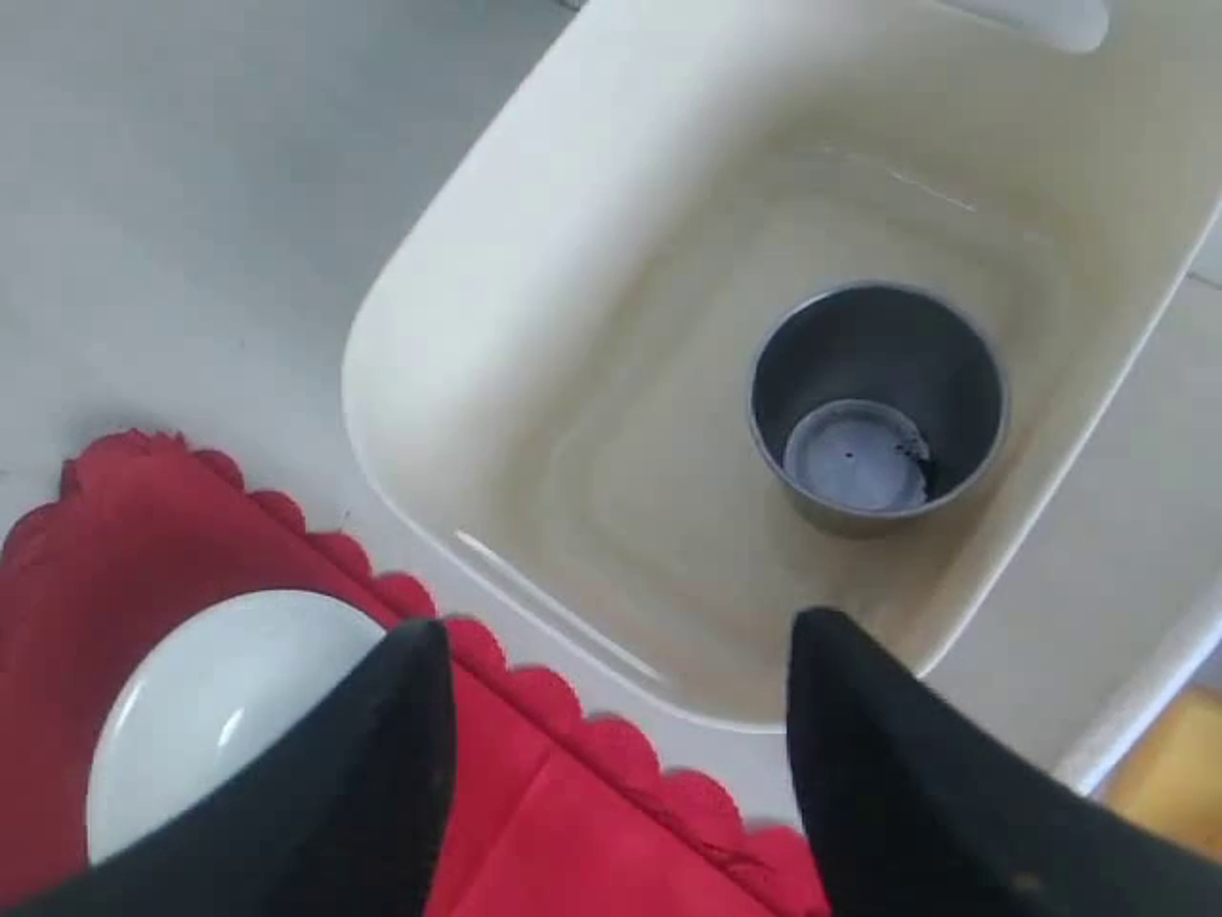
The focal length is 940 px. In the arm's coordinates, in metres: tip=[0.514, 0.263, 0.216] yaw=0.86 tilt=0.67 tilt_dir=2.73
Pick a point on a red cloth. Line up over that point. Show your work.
Red cloth: pixel (566, 822)
Where the gripper would land: (746, 688)
Offset right in the image: about -0.066 m
Offset up in the image: about -0.046 m
Image right, in the arm's axes = (cos(yaw), sin(yaw)) = (cos(0.86), sin(0.86)) = (0.652, 0.758)
Image up, in the arm's axes = (-sin(yaw), cos(yaw)) = (-0.758, 0.652)
Move = offset right * image right + offset up * image up = -0.066 * (0.652, 0.758) + (-0.046) * (-0.758, 0.652) = (-0.008, -0.080) m
Goal = tip + move = (0.514, 0.263) + (-0.008, -0.080) = (0.506, 0.183) m
Distance to move = sqrt((-0.008)^2 + (-0.080)^2) = 0.080 m
Lined up before the move (within 0.02 m)? 0.080 >= 0.02, so no
